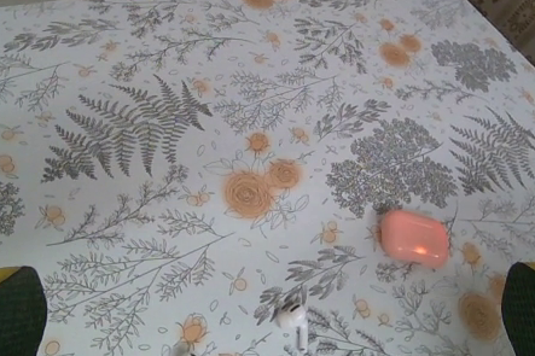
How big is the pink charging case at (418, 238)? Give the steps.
True size: about 5.9 cm
Edges: (380, 230), (447, 245)
Size in pixels = sqrt((447 - 380)^2 + (245 - 230)^2) = 69 px
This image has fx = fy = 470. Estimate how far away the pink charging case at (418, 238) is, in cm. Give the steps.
Depth = focal length * true size / size in pixels = 470 * 5.9 / 69 = 40.2 cm
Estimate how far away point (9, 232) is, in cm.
33.2
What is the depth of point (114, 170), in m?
0.383
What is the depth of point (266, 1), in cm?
57.2
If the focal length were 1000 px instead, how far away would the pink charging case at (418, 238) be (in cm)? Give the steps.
Depth = focal length * true size / size in pixels = 1000 * 5.9 / 69 = 85.5 cm
